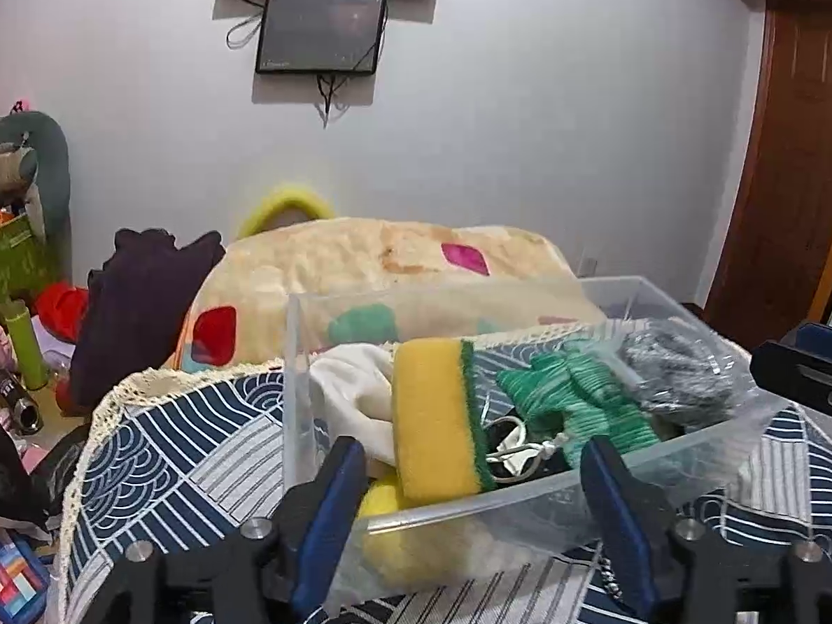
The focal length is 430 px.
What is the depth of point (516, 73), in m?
1.39
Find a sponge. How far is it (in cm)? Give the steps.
Pixel: (437, 434)
Edges: (394, 426), (476, 412)
Apparent size = sqrt((476 - 394)^2 + (426 - 412)^2) = 83 px
Actual size ≈ 3.0 cm
Depth = focal length * actual size / apparent size = 430 * 3.0 / 83 = 15.5 cm
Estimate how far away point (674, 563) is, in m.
0.07
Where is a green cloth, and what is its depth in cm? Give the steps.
Pixel: (565, 390)
Edges: (544, 433), (614, 378)
Apparent size = sqrt((614 - 544)^2 + (433 - 378)^2) = 89 px
Actual size ≈ 4.8 cm
Depth = focal length * actual size / apparent size = 430 * 4.8 / 89 = 23.2 cm
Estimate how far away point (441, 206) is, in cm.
157.0
